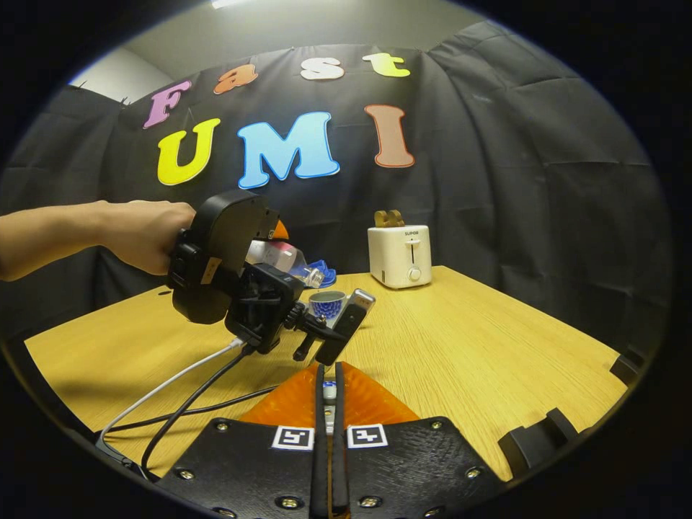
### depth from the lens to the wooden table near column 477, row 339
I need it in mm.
260 mm

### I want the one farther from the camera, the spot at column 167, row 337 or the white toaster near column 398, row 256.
the white toaster near column 398, row 256

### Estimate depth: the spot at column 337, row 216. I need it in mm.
755 mm

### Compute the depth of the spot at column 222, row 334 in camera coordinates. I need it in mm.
341 mm

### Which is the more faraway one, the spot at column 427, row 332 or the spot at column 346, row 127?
the spot at column 346, row 127

